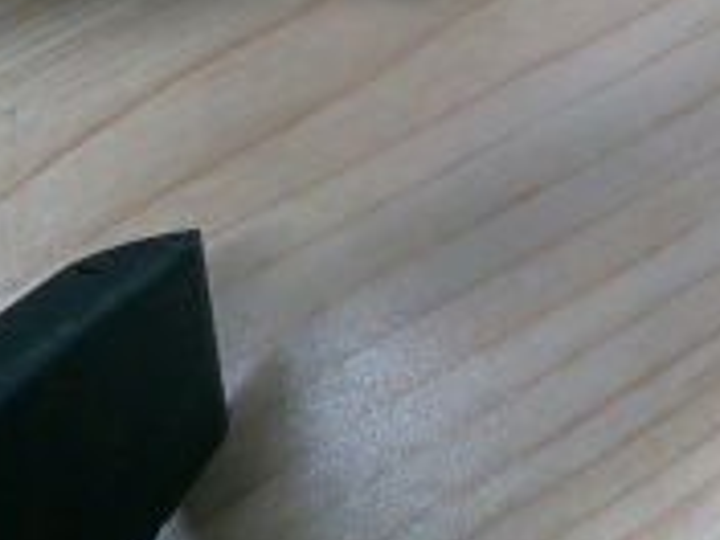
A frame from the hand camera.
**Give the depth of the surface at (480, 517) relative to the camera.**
0.103 m

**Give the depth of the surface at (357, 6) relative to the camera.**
0.140 m

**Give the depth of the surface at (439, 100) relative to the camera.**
0.130 m

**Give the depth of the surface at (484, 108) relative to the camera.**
0.127 m

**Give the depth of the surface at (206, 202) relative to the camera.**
0.129 m

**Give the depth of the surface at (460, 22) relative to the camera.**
0.135 m

